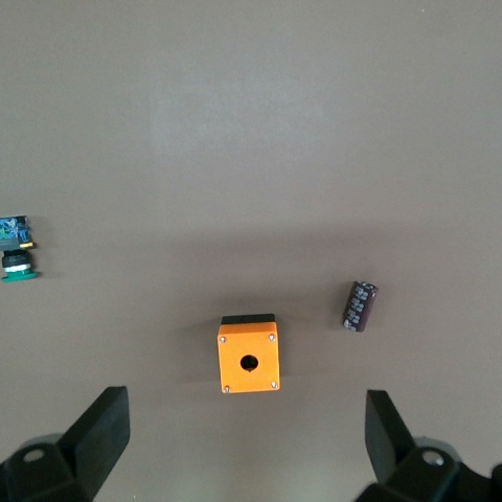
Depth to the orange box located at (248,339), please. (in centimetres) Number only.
48.6
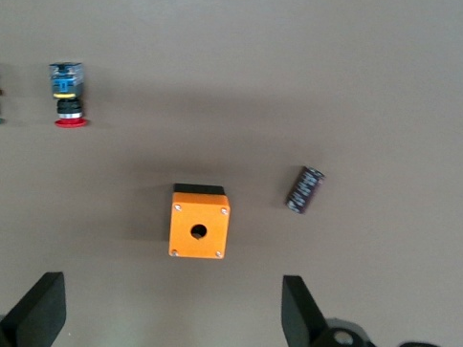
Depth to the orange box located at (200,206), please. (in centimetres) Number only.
46.6
